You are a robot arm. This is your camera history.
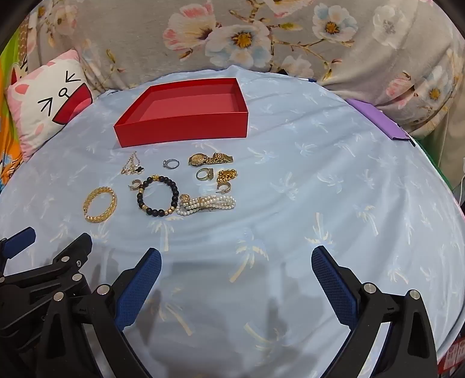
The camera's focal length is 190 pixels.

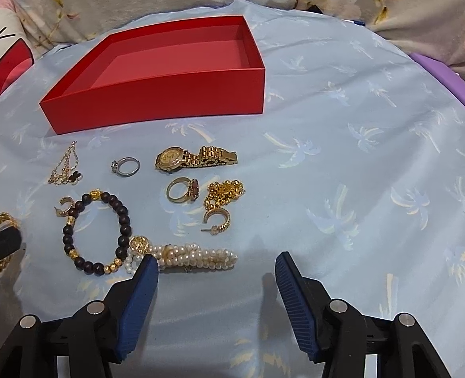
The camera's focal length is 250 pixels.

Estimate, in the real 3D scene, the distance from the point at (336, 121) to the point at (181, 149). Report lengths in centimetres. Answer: ~15.6cm
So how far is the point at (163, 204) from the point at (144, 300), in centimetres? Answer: ~9.0cm
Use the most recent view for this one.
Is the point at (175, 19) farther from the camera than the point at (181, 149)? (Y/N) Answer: Y
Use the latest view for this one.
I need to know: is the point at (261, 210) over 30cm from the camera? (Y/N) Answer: N
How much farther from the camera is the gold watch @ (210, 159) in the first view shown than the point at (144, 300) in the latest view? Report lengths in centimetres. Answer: 18.5cm
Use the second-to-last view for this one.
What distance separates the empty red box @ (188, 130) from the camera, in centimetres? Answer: ~29.9cm
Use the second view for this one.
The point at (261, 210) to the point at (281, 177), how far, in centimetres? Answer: ~3.4cm
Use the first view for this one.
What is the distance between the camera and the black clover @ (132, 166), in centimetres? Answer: ~26.8cm
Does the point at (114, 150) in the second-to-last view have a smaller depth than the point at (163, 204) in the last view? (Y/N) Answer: N
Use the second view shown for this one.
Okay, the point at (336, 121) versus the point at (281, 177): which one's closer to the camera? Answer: The point at (281, 177)
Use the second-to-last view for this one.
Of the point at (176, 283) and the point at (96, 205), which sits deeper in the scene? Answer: The point at (96, 205)
